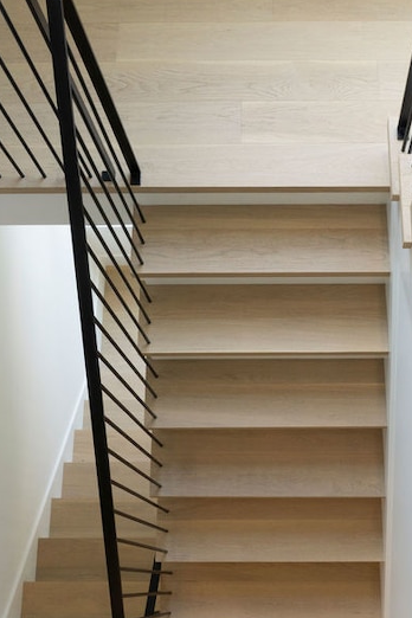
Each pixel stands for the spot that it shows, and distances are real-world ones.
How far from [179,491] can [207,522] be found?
25cm

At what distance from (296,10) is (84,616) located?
3.20 metres

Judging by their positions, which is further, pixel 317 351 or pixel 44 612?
pixel 44 612

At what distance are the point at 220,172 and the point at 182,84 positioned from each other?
64cm

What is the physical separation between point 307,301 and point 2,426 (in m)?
1.61

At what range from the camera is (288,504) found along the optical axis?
11.1 ft

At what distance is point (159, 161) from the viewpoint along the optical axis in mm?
3278

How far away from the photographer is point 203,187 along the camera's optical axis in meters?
3.17

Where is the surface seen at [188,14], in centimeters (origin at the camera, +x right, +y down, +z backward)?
(-8, -147, -387)

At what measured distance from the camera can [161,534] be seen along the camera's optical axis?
135 inches

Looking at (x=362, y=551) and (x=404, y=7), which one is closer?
(x=362, y=551)

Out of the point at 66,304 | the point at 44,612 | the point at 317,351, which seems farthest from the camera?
the point at 66,304

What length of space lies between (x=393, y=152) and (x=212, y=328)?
1.01m

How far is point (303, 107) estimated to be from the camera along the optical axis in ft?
11.4

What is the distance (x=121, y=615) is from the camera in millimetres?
2192

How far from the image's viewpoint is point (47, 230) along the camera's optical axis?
15.1ft

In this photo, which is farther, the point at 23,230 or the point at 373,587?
the point at 23,230

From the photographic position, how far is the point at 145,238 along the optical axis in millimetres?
3206

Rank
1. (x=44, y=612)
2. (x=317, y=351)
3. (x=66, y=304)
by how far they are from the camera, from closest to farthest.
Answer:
(x=317, y=351) < (x=44, y=612) < (x=66, y=304)

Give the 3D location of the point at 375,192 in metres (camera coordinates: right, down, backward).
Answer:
(0.71, -0.49, -3.10)

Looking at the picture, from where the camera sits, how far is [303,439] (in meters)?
3.34

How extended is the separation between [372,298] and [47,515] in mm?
2253

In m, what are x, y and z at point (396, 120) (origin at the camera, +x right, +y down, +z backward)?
(0.83, -0.82, -3.23)
